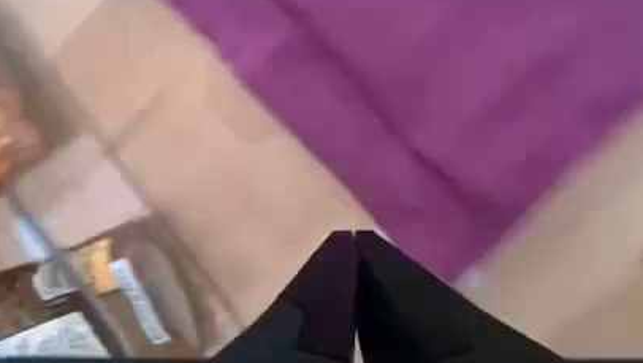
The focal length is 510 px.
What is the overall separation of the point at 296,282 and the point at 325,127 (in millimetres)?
134

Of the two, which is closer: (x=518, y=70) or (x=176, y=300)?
(x=518, y=70)

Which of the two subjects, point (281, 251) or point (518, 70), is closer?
point (518, 70)

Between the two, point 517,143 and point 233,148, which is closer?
point 517,143

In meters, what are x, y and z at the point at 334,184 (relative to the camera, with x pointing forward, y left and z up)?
(0.221, -0.006, -0.001)

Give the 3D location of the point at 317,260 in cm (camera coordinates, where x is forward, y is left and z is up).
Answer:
(8.9, 0.1, -1.4)

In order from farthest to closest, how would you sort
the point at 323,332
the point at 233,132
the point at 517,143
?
the point at 233,132 → the point at 517,143 → the point at 323,332

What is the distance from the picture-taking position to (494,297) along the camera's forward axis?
218 mm

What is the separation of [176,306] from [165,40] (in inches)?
4.70

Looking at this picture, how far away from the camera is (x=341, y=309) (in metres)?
0.071

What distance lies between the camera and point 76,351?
236mm

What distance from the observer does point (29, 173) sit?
0.780 ft

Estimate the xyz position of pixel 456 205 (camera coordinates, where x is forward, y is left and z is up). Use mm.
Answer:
(195, -51, -9)

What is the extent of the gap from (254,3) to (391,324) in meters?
0.162

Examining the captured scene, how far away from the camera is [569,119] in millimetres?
186

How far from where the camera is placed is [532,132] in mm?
188

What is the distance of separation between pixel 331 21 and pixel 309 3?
0.011m

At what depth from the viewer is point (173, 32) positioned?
22.2 centimetres

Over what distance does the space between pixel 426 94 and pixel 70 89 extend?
0.162m

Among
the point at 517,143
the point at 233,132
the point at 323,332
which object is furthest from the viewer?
the point at 233,132

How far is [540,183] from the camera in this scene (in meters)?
0.187

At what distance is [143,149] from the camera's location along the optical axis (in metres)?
0.232

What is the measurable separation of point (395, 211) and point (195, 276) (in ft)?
0.318
